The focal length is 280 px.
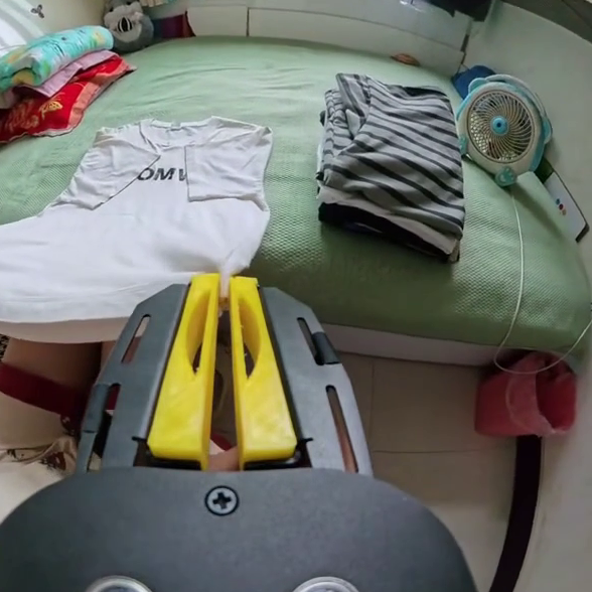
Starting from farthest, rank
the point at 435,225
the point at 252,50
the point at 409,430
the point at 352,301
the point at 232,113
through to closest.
the point at 252,50, the point at 409,430, the point at 232,113, the point at 352,301, the point at 435,225

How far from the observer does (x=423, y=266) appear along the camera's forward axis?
1.732 ft

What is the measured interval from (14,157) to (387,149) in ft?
3.616

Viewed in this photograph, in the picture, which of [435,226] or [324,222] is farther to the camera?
[324,222]

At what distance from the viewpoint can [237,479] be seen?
0.049m

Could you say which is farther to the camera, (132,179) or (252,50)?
(252,50)

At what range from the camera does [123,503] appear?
0.128ft

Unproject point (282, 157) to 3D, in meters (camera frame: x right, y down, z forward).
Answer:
(-0.022, -0.328, 0.627)

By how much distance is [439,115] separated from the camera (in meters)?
0.500

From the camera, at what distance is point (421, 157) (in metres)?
0.453

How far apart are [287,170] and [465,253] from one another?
1.407 ft

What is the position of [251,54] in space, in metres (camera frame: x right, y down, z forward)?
(-0.151, -1.162, 1.060)

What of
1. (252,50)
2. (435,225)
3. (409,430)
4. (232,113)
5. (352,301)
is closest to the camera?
(435,225)

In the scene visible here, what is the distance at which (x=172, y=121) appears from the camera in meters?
0.661

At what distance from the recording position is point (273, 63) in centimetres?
100.8

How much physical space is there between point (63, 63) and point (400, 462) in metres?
1.835

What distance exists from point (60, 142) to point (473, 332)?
1.253 metres

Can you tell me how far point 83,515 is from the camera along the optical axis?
0.034m

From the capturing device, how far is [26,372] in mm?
312

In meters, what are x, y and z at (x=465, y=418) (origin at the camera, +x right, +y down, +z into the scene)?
(0.639, 0.436, 0.907)

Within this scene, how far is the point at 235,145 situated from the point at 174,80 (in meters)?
0.603

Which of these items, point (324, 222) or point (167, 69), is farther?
point (167, 69)

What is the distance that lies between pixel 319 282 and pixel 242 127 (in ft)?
1.585
